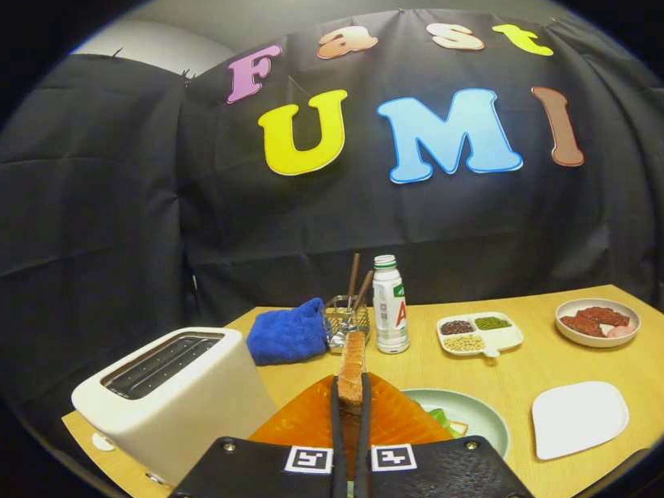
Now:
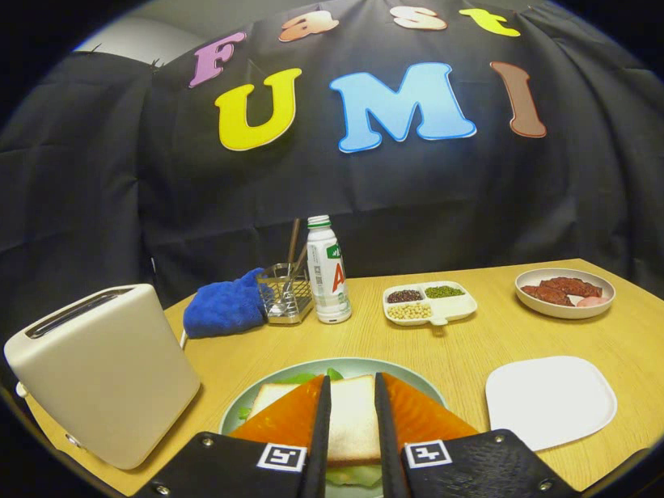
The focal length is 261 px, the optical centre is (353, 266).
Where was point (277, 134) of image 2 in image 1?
[327, 160]
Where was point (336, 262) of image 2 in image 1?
[401, 300]
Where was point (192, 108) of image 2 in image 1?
[233, 126]
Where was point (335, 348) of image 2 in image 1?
[398, 377]
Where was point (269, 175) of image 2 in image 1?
[321, 201]
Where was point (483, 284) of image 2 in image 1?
[526, 314]
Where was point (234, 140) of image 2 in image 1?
[282, 164]
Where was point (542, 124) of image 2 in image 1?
[580, 151]
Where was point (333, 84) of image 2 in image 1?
[380, 109]
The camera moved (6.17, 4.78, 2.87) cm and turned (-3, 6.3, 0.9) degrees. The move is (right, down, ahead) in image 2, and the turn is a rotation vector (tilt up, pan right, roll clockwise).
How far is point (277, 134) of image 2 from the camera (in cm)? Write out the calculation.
Same point in image 1: (327, 160)
Lens distortion: too large to triangulate
Estimated depth ≈ 62.3 cm
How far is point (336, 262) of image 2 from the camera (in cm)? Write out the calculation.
Same point in image 1: (401, 300)
Lens distortion: small
With the camera's turn undone = (401, 300) rotated by (3, -6.3, -0.9) degrees = (372, 285)
Parallax in x = 372 - 336 = 36 px
Pixels from centre = 372 - 353 = 19 px
Depth = (focal length × move right - pixels from centre × move ahead) / parallax = (261 × 6.17 - 19 × 2.87) / 36 = (1610.37 - 54.53) / 36 = 1555.84 / 36 = 43.2 cm
